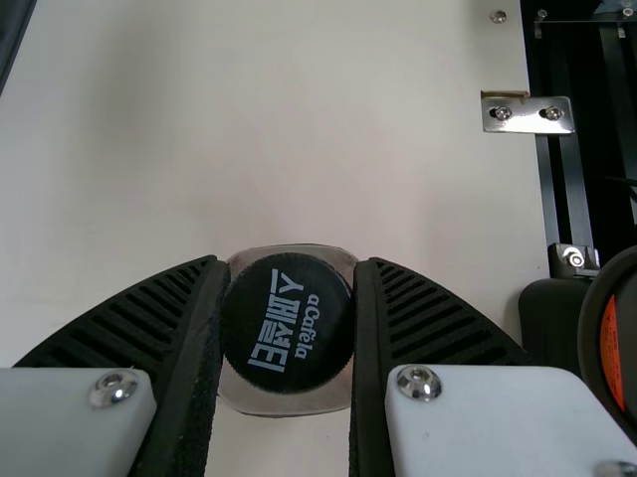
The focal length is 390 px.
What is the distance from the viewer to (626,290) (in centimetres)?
18.2

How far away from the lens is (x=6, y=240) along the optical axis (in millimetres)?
301

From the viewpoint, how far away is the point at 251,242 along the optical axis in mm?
286

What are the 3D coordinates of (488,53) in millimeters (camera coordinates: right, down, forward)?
(142, -150, 321)

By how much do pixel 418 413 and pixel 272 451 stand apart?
0.720 ft

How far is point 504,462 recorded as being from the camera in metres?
0.054

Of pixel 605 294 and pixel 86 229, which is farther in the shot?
pixel 86 229

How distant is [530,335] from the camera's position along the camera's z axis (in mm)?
244

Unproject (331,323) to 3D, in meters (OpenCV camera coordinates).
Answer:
(0.004, 0.025, 0.108)

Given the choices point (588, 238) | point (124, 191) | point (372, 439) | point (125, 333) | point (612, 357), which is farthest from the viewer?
point (124, 191)

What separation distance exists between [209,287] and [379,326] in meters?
0.048

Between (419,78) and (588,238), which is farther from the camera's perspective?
(419,78)

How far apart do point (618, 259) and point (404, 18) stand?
0.263 metres

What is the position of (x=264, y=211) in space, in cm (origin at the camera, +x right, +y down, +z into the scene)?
(-4.1, -1.6, 29.3)

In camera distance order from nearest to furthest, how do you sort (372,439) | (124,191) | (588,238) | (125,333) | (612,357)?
1. (372,439)
2. (125,333)
3. (612,357)
4. (588,238)
5. (124,191)

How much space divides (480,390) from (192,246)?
0.834ft

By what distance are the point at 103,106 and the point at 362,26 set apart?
9.24 inches

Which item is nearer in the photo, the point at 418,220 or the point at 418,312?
the point at 418,312

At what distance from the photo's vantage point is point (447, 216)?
28.3 cm

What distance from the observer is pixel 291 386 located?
104mm

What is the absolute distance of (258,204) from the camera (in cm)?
29.5

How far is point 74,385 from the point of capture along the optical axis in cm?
6.6

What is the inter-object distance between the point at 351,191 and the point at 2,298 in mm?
273
